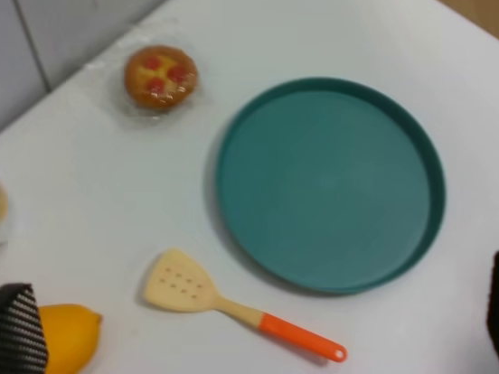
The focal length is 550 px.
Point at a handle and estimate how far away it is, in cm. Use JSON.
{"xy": [272, 324], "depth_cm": 45.1}
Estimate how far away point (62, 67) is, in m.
0.55
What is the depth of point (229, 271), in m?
0.48
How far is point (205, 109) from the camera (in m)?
0.56
